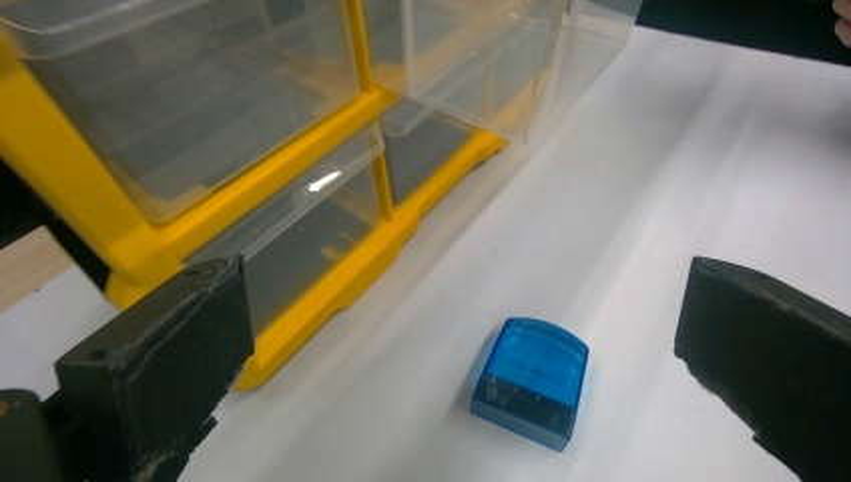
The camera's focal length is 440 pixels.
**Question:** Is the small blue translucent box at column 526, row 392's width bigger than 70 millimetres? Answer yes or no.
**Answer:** No

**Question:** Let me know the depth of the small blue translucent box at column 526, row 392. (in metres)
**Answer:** 0.220 metres

